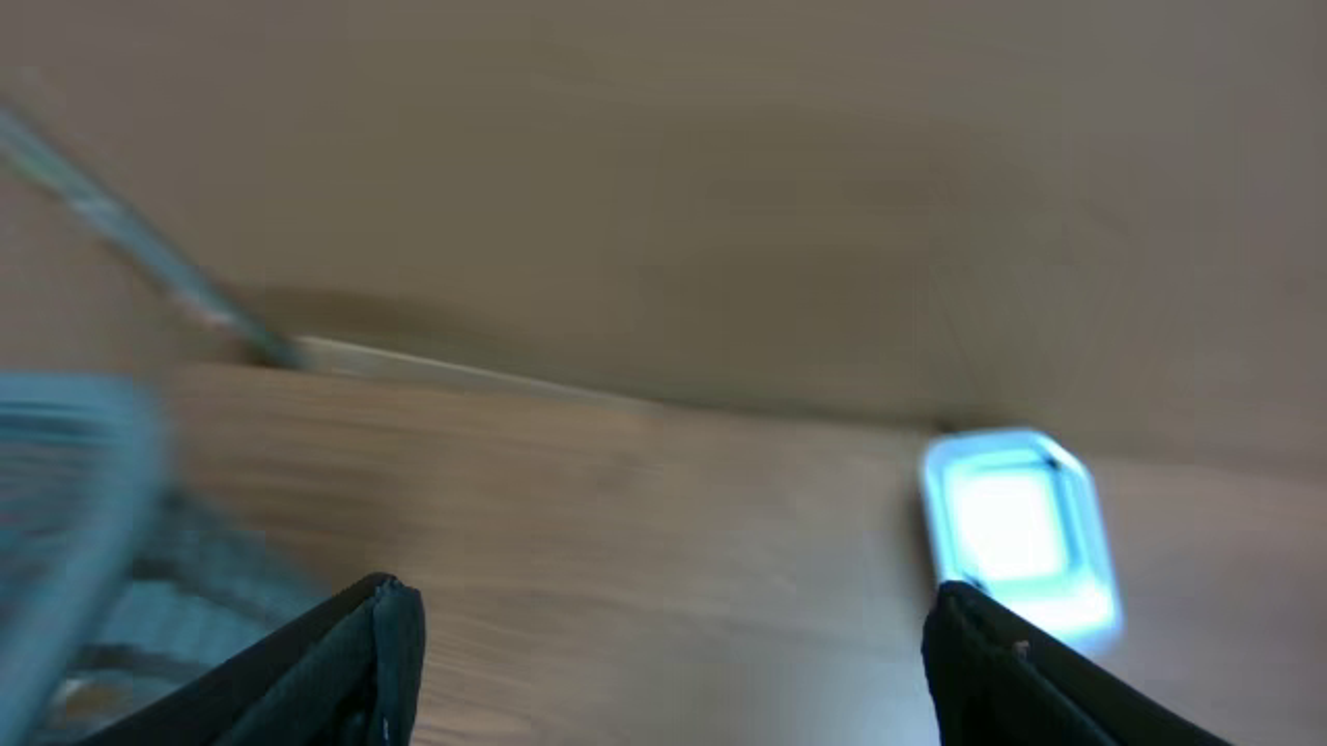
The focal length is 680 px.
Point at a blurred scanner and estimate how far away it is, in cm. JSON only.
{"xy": [1019, 527], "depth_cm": 40.7}
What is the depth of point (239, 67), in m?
0.38
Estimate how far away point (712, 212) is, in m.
0.39
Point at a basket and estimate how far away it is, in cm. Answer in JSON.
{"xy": [86, 517], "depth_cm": 26.2}
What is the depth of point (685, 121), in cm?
34.0
